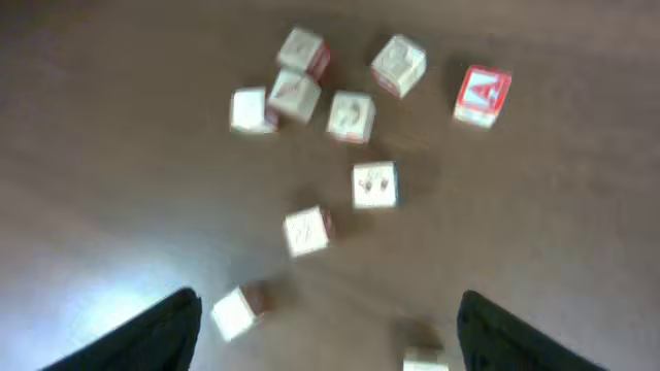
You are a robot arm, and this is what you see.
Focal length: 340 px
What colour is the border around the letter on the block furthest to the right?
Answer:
Red
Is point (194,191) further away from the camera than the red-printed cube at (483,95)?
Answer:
Yes.
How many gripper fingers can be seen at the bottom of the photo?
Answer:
Two
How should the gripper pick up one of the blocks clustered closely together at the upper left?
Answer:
Grip it gently without knocking its neighbours
